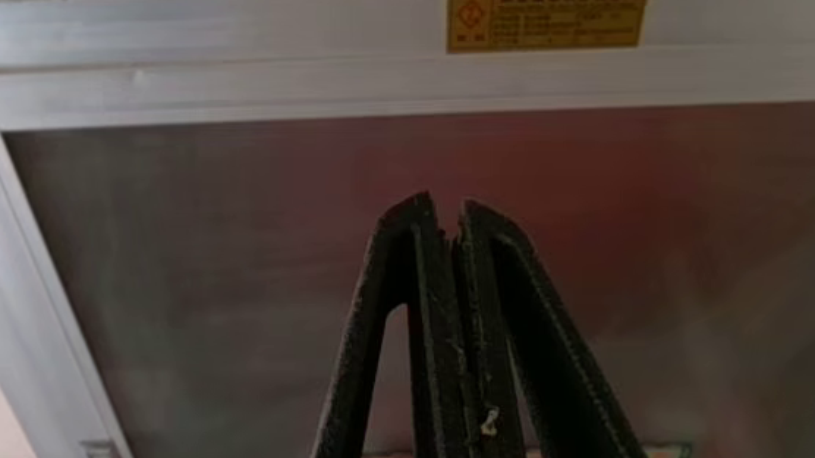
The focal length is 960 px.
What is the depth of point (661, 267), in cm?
57.4
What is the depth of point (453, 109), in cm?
48.8
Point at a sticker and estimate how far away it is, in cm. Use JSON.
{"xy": [556, 15], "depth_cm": 44.9}
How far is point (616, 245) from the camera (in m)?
0.562
